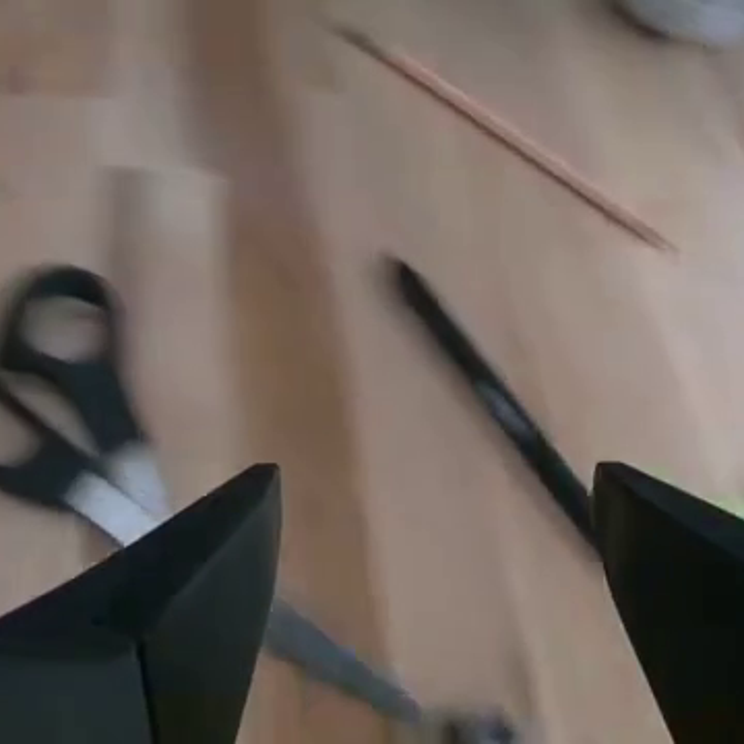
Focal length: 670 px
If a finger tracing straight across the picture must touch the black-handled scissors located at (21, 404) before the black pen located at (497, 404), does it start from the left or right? left
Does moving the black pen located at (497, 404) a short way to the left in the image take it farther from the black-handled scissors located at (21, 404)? no
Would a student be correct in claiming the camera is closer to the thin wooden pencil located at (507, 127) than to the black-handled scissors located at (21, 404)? no
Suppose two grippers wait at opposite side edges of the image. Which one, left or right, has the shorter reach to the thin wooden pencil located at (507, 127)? right
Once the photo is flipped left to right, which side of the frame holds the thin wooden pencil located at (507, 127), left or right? left
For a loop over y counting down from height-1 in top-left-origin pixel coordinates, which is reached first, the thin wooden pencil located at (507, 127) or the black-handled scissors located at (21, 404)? the black-handled scissors
